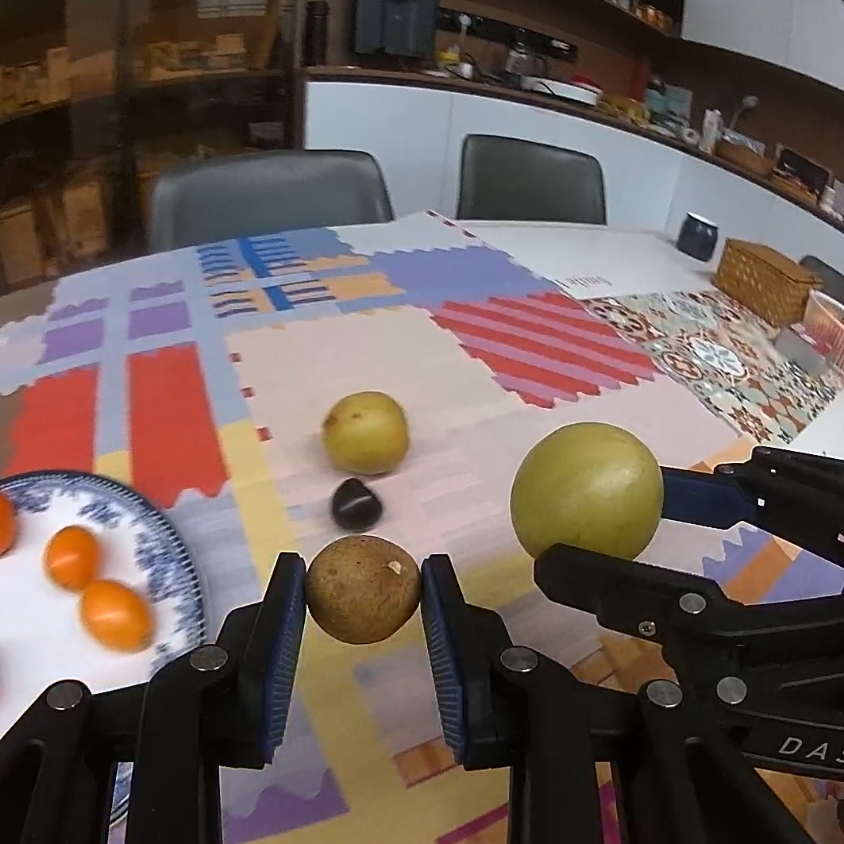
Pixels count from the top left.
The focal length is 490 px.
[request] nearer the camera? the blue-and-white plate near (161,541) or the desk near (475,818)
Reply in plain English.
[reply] Of the blue-and-white plate near (161,541) and the desk near (475,818), the camera is closer to the desk.
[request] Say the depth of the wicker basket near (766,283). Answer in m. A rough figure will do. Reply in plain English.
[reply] The z-distance from the camera to the wicker basket near (766,283) is 0.57 m.
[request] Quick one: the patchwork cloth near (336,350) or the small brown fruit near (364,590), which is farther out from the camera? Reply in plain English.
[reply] Comparing how far the small brown fruit near (364,590) and the patchwork cloth near (336,350) are from the camera, the farther is the patchwork cloth.
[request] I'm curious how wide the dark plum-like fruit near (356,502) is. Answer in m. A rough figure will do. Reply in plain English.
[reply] The dark plum-like fruit near (356,502) is approximately 0.03 m in width.
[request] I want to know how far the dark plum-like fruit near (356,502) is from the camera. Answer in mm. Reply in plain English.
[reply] Along the camera's viewing axis, the dark plum-like fruit near (356,502) is 247 mm out.
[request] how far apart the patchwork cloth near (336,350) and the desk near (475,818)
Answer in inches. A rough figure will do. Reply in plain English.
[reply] Taking depth into account, the patchwork cloth near (336,350) and the desk near (475,818) are 13 in apart.
